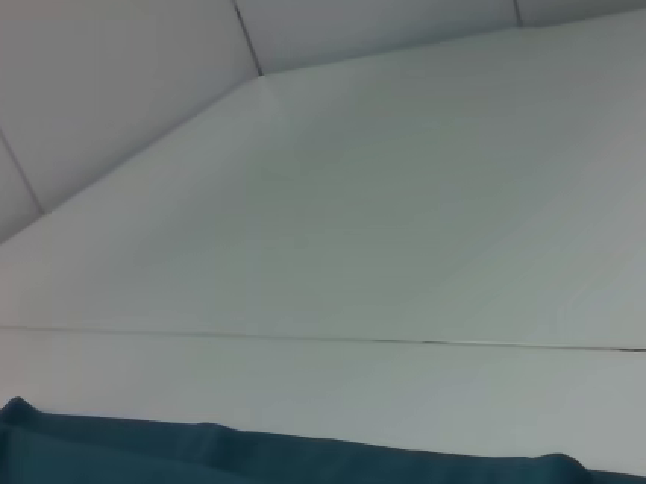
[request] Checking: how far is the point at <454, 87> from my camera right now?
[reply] about 36.3 in
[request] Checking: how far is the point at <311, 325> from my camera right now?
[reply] about 22.2 in
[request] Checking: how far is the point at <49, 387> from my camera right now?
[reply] about 24.1 in
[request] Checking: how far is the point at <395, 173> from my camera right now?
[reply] about 29.8 in
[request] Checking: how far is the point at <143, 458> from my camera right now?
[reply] about 19.2 in
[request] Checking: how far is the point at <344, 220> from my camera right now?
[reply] about 27.6 in
